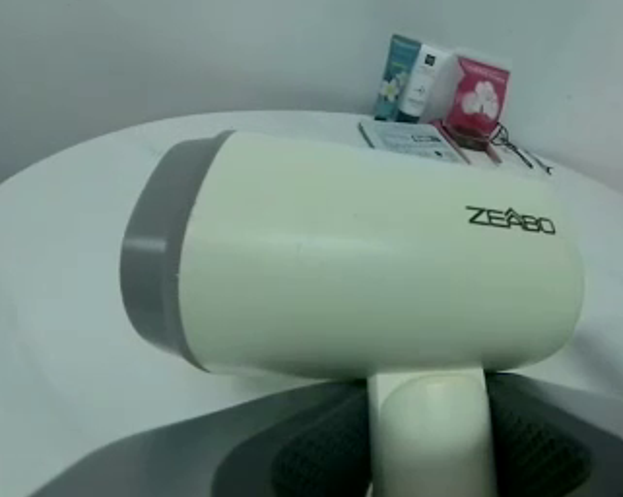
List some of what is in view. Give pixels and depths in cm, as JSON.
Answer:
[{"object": "barrel", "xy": [363, 255], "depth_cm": 6.5}]

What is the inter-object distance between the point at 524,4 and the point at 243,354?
0.493 metres

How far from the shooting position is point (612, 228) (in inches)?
11.13

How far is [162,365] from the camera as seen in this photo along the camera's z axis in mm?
142

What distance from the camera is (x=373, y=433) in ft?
0.246

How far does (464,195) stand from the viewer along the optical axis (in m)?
0.068

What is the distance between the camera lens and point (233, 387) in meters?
0.139

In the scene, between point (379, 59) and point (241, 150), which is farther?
point (379, 59)

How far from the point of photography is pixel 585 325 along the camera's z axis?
6.59 inches

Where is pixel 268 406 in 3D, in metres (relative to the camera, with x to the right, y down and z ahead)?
(-0.013, 0.040, 0.074)

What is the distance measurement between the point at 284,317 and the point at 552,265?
72mm

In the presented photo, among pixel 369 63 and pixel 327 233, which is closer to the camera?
pixel 327 233

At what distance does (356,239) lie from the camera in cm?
6.5

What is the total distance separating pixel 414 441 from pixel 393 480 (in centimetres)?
1.3

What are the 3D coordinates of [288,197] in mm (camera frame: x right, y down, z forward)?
(-6, -12, 70)

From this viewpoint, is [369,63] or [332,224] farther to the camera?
[369,63]

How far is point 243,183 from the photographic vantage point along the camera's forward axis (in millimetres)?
73

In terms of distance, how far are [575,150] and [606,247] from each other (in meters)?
0.291
